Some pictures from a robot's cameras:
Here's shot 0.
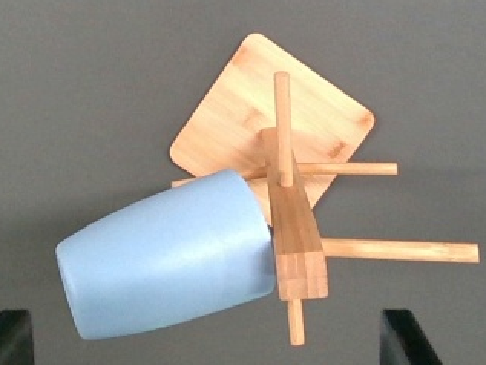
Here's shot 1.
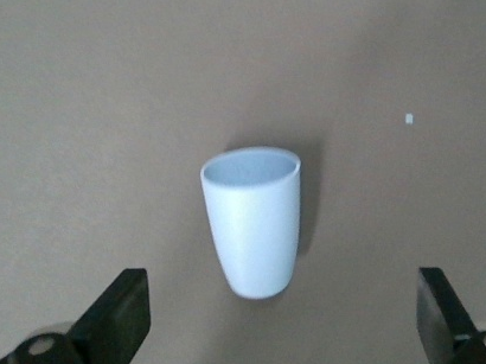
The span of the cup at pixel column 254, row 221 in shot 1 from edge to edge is 7.2 cm.
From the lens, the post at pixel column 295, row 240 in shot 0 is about 31.8 cm away.
